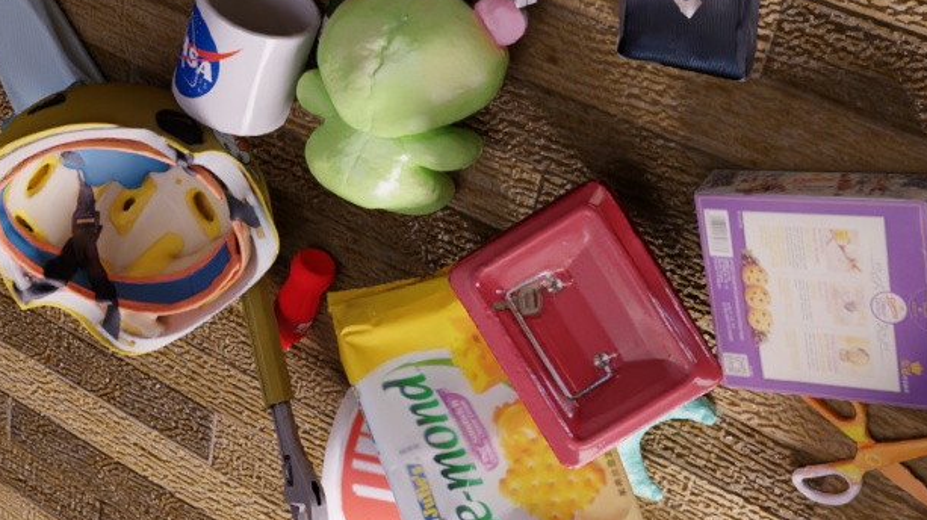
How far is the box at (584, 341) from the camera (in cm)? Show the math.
Endpoints: (522, 220), (649, 426)
True size: about 16.0 cm
Size in pixels = sqrt((649 - 522)^2 + (426 - 220)^2) = 242 px
Focal length: about 1390 px
Depth = focal length * true size / size in pixels = 1390 * 16.0 / 242 = 91.9 cm
